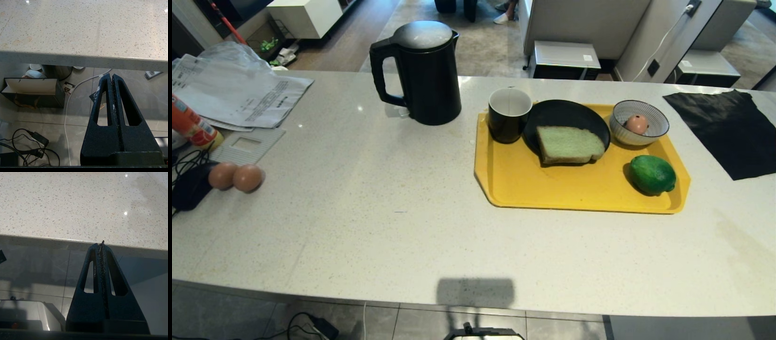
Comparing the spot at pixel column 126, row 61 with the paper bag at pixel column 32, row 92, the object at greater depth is the paper bag at pixel column 32, row 92.
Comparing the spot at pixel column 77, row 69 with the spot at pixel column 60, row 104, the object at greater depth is the spot at pixel column 77, row 69.
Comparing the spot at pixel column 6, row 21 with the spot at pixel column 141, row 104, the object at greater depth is the spot at pixel column 141, row 104.
